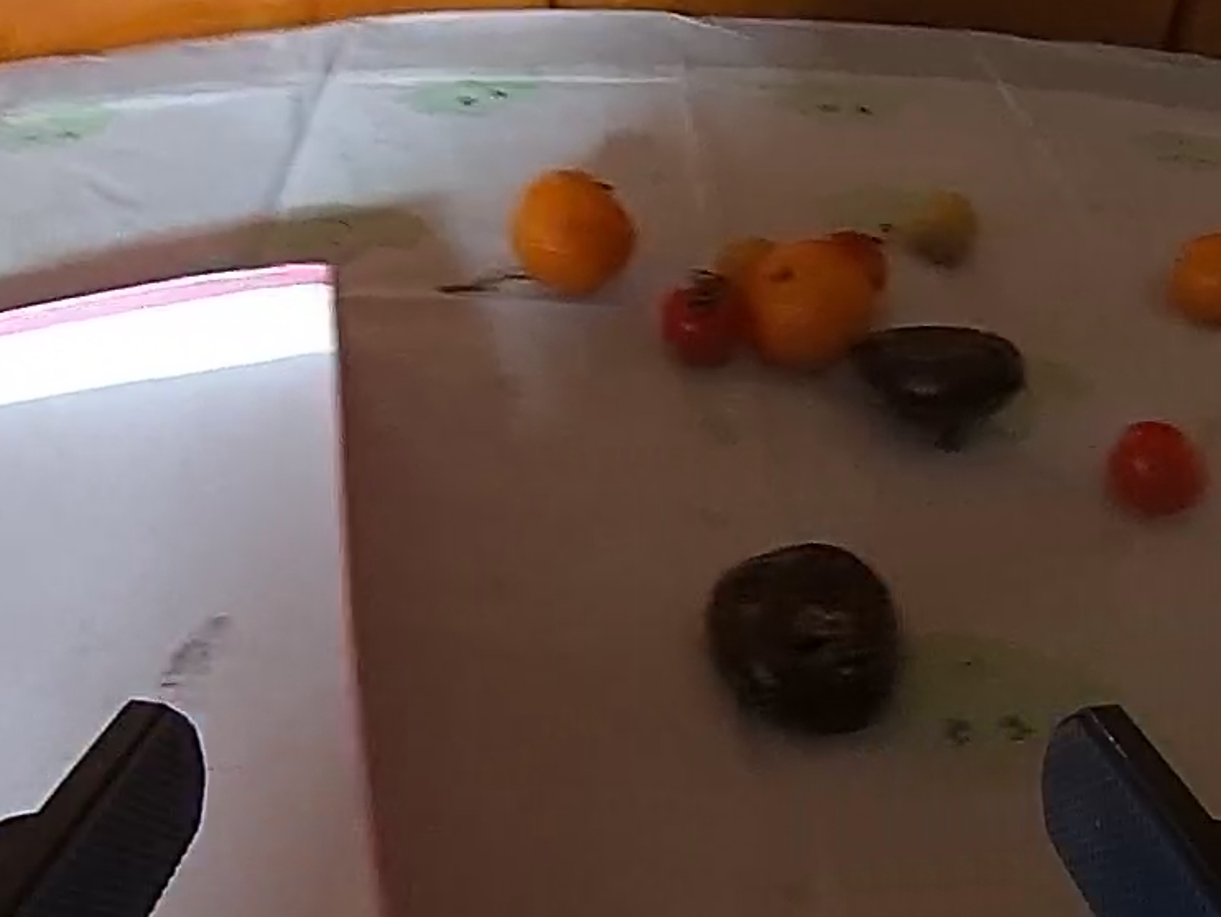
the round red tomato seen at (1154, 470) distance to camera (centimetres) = 26
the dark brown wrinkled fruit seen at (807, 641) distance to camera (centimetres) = 21
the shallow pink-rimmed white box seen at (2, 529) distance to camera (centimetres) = 24
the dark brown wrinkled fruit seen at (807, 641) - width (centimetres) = 4
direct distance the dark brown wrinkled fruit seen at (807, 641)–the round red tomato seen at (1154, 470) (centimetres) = 13
